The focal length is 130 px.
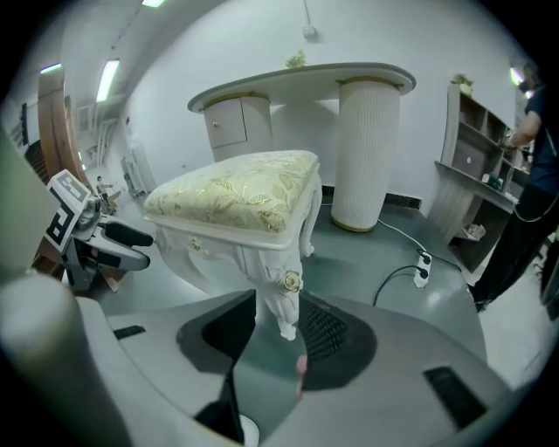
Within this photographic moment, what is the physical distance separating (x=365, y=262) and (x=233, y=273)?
1.854 feet

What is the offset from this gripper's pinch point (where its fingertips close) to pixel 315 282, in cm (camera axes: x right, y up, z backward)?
(13.9, -15.2, -34.6)

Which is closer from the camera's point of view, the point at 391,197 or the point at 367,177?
the point at 367,177

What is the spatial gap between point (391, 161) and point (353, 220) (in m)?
0.330

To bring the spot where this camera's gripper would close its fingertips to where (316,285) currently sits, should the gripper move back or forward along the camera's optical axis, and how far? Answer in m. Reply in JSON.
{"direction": "forward", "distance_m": 0.337}

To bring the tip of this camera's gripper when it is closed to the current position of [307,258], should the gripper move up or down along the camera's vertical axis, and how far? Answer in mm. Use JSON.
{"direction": "down", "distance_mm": 85}

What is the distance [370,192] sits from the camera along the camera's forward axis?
52.1 centimetres

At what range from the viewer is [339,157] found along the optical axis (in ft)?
1.696

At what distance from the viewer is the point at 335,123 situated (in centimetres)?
72.8

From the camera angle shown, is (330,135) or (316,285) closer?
(316,285)

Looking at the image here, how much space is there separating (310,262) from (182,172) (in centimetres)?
203.7

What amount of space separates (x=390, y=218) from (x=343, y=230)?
1.267ft

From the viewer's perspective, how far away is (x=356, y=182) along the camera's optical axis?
20.62 inches

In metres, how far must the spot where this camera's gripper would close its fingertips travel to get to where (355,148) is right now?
0.593

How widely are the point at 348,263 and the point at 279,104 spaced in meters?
1.111

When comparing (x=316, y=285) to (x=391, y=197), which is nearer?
(x=316, y=285)

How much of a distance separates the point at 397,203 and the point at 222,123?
129.2cm

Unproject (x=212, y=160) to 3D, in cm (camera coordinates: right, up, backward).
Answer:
(-72.9, 72.3, -127.0)

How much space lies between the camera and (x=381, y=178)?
0.476m

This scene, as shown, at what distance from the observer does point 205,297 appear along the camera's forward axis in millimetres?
438

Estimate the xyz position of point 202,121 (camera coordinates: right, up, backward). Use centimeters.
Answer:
(-79.2, 107.4, -103.6)

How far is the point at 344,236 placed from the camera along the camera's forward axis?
2.071ft

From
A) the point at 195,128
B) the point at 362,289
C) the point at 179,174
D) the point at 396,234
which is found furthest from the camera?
the point at 179,174

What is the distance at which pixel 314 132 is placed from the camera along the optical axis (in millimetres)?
813

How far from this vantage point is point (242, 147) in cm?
60.0

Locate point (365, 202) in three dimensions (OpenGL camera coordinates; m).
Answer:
(0.402, 0.113, -0.551)

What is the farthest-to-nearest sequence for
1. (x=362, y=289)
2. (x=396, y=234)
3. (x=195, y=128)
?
(x=195, y=128)
(x=396, y=234)
(x=362, y=289)
